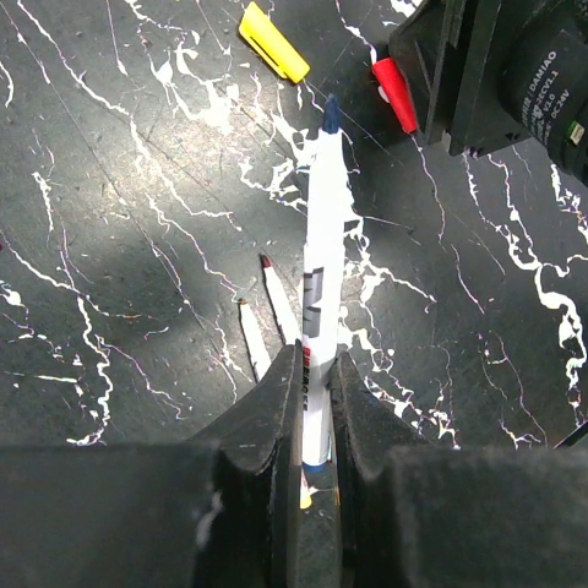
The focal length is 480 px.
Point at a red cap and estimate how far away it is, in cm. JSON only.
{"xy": [387, 74], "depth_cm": 26.3}
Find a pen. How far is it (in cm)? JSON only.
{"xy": [327, 190], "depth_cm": 10.2}
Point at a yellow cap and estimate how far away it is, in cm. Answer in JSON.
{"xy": [256, 27], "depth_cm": 23.6}
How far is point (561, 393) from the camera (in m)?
0.354
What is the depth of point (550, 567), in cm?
2.9
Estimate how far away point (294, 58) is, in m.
0.245
